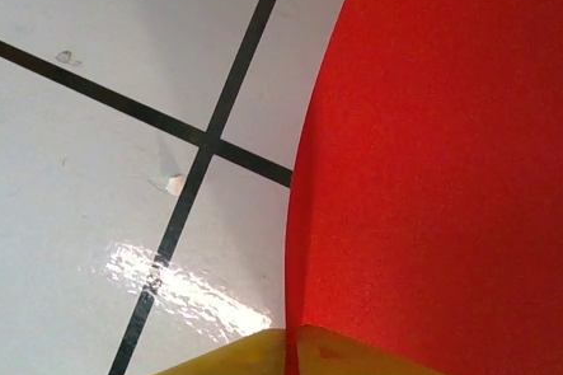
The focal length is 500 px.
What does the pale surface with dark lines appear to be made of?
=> It appears to be made of glossy tiles, possibly ceramic.
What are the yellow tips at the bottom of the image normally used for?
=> Gripping and holding objects.
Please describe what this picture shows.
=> The picture shows a bright red sheet-like object with a curved edge held between two yellow gripper tips, above a glossy white tiled surface with dark lines.
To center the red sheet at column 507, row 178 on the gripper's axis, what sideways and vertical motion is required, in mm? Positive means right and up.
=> [45, 24]
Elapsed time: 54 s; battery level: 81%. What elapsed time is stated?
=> The stated elapsed time is 54 s.
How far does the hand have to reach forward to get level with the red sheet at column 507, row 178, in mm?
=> 24
